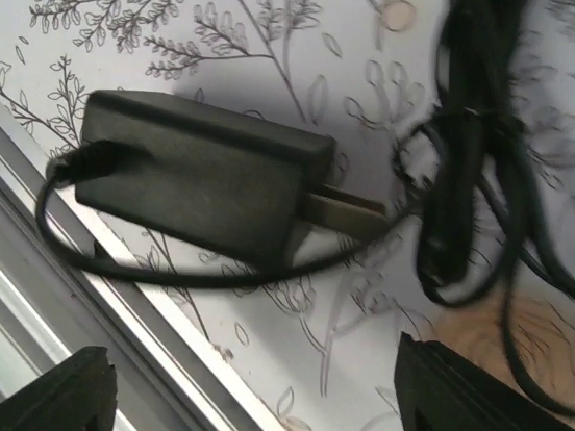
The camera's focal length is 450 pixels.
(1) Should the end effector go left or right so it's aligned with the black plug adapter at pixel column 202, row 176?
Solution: Left
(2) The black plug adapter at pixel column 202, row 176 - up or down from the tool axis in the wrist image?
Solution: Up
